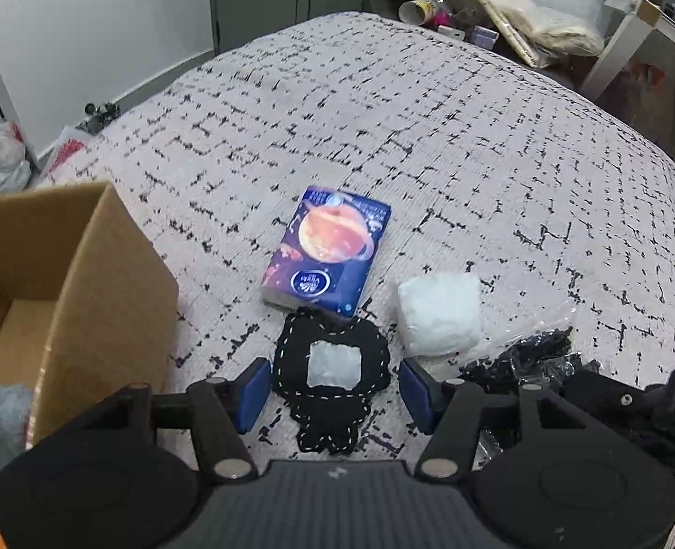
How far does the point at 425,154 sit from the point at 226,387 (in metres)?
0.232

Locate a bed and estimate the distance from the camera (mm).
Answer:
(434, 121), 299 mm

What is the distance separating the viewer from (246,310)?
0.191m

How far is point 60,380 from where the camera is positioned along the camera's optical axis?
0.076m

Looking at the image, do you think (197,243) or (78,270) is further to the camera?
(197,243)

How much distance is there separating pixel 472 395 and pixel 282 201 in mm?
182

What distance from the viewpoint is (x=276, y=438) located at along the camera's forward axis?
152mm

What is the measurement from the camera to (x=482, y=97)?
1.140ft

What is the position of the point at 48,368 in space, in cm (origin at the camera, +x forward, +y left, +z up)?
(7.1, 8.0, -2.6)

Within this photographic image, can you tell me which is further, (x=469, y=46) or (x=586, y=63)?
(x=586, y=63)

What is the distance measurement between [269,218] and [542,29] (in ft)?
2.299

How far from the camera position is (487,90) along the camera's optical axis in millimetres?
360

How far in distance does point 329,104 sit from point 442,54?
24.2cm

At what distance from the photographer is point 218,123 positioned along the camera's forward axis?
0.935 ft

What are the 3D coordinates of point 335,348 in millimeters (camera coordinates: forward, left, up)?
(156, 1, -33)

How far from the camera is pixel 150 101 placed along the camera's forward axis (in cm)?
30.0

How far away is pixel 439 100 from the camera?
0.327m

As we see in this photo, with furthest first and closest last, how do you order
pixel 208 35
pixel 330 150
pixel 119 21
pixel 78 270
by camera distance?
pixel 208 35 > pixel 119 21 > pixel 330 150 > pixel 78 270
